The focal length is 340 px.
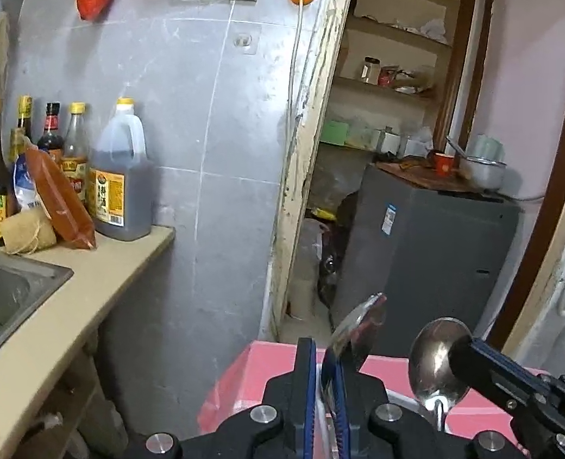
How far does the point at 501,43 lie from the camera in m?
1.225

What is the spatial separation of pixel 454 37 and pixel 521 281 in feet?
4.970

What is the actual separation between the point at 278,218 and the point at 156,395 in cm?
61.2

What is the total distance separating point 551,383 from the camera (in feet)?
0.371

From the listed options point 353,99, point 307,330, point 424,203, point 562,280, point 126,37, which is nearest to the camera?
point 126,37

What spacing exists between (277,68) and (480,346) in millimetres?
558

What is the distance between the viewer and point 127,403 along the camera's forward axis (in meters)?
0.829

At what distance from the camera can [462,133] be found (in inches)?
62.43

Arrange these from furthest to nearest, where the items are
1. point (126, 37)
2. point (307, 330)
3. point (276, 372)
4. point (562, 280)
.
point (307, 330) > point (562, 280) > point (126, 37) > point (276, 372)

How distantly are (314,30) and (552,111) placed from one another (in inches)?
38.43

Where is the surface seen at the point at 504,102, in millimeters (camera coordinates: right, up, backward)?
(988, 615, -1210)

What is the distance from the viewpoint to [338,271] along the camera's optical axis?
1594 millimetres

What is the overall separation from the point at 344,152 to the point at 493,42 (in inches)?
42.13

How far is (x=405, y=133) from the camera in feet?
5.805

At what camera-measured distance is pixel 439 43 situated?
5.157ft

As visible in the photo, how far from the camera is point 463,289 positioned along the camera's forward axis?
1.091m

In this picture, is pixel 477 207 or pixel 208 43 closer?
pixel 208 43

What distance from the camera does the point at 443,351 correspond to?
13.4 centimetres

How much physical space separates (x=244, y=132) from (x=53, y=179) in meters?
0.342

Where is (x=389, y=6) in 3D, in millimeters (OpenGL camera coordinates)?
(578, 1346, -1599)

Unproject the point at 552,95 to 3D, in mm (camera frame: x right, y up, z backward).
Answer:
(967, 539, -869)

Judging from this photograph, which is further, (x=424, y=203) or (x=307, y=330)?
(x=307, y=330)

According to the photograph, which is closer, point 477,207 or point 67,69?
point 67,69
